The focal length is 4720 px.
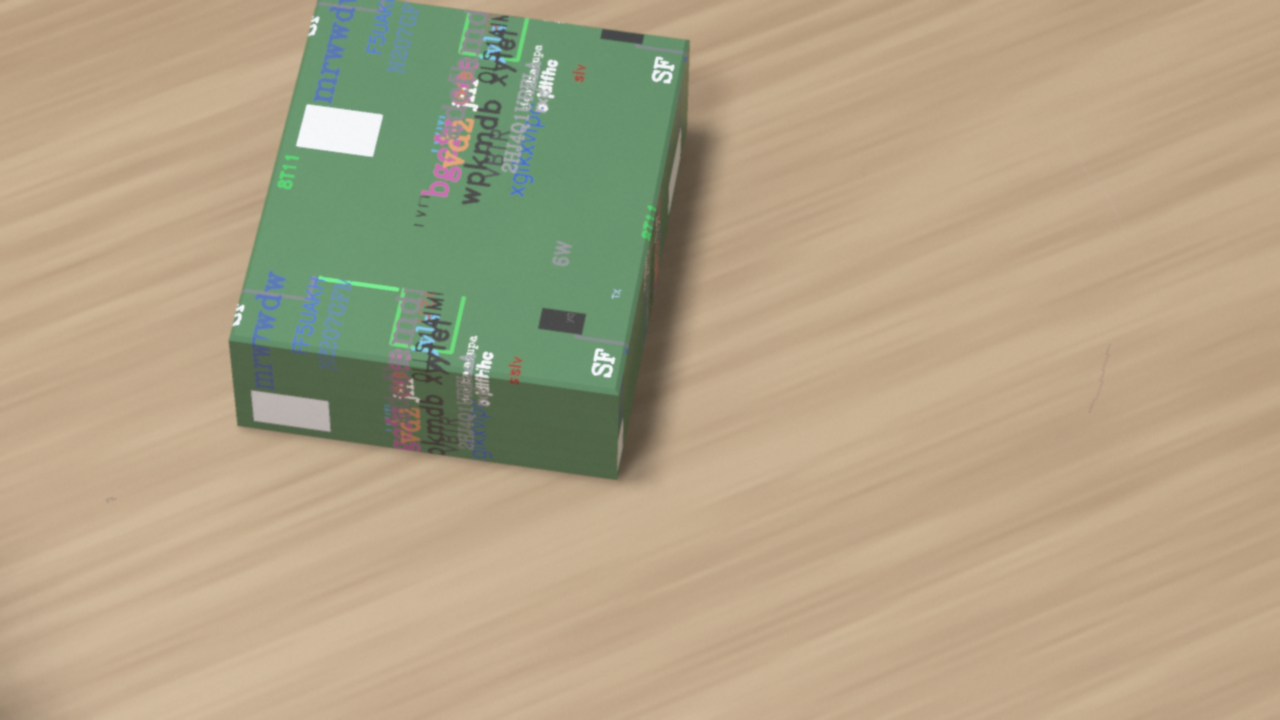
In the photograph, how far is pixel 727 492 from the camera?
2.849 ft

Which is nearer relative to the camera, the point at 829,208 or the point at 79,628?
the point at 79,628

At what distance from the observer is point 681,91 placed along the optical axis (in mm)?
890

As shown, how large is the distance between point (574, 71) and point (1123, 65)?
11.4 cm

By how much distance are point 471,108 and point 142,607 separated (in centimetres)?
11.3

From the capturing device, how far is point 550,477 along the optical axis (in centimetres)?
87.0

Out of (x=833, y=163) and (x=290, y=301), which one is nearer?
(x=290, y=301)

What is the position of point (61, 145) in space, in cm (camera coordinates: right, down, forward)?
(-11.2, -4.1, 91.2)

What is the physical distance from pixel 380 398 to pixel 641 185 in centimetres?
6.3

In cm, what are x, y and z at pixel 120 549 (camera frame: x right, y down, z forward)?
(-9.5, 3.5, 86.0)

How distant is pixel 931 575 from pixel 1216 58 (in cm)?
13.5

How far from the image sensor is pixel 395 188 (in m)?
0.871

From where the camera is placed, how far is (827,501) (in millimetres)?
868

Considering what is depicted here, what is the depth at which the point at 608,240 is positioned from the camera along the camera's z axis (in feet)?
2.837

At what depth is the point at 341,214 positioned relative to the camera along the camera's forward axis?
867 millimetres

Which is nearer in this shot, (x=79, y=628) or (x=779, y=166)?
(x=79, y=628)

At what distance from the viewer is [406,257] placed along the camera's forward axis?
2.828 feet
